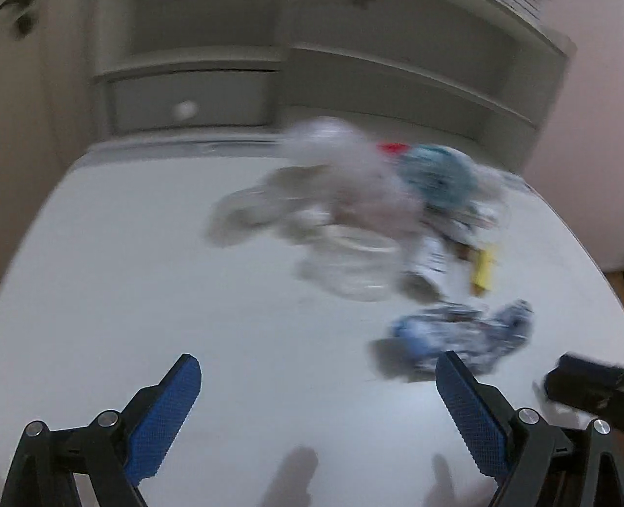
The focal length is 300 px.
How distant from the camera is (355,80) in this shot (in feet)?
1.54

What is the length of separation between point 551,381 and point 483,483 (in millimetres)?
104

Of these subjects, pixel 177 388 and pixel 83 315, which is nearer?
pixel 177 388

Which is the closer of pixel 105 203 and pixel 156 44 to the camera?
pixel 105 203

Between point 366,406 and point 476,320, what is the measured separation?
10.4 cm

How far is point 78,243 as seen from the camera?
0.682ft

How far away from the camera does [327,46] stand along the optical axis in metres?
0.43

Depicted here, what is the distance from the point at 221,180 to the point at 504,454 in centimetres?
29.7

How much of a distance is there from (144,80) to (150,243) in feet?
0.80

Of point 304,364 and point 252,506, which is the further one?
point 304,364

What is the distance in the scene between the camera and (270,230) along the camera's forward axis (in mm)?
244

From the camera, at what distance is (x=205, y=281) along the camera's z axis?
0.20 meters

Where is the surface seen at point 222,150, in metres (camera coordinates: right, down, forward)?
(-0.102, -0.119, 0.321)

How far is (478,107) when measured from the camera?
52.4cm

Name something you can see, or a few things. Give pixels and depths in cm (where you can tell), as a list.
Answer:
- white table (143, 273): 19.9 cm
- white bag (338, 161)
- yellow packet (484, 268): 24.6 cm
- blue-and-white crumpled wrapper (454, 336): 18.4 cm
- drawer (187, 101): 33.6 cm

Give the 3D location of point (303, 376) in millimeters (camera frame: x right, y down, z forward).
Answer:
(-5, 73, 170)

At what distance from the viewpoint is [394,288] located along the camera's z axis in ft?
0.73

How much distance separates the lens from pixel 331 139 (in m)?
0.23
